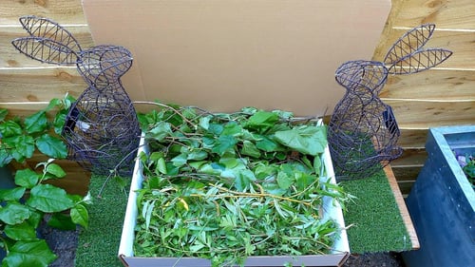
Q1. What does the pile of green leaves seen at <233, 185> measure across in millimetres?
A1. 423 mm.

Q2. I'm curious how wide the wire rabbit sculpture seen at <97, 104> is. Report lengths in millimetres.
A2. 180 mm.

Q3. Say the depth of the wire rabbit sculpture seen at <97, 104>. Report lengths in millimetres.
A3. 1123 mm.

